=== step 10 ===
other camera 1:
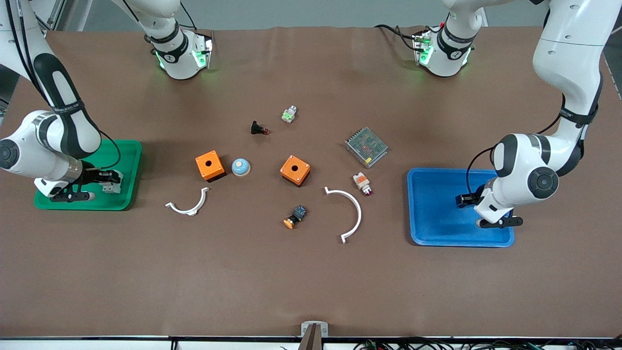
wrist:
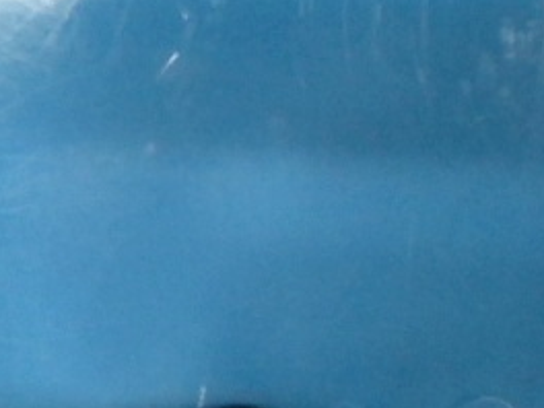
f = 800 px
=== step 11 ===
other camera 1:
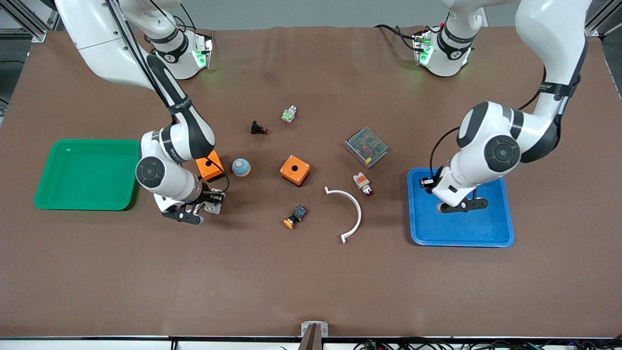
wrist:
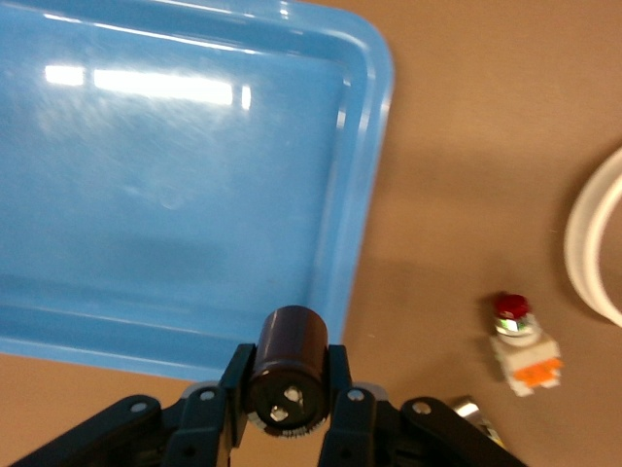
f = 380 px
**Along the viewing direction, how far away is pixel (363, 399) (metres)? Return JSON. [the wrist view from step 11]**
{"answer_m": 0.116}

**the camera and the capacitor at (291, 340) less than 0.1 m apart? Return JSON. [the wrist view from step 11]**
{"answer": false}

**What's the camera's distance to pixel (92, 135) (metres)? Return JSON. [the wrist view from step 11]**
{"answer_m": 0.263}

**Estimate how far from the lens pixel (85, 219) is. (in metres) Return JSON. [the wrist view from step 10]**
{"answer_m": 0.158}

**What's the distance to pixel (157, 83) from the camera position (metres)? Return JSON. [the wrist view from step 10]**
{"answer_m": 0.153}

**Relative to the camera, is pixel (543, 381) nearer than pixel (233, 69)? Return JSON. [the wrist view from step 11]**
{"answer": false}

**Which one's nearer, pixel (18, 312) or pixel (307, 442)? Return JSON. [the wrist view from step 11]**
{"answer": "pixel (18, 312)"}

